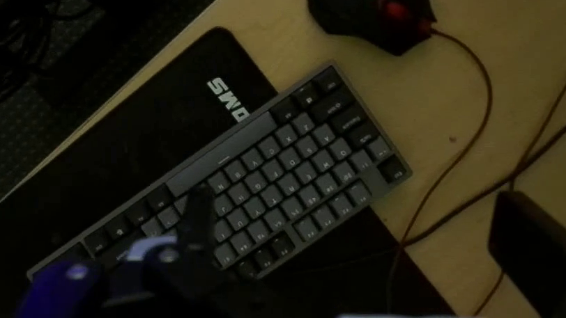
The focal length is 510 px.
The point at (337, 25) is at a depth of 18.9 in.
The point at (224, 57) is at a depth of 19.3 in.
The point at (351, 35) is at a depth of 19.1 in.
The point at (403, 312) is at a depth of 20.5 in.
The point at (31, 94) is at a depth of 51.6 in.
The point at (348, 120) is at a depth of 18.5 in.
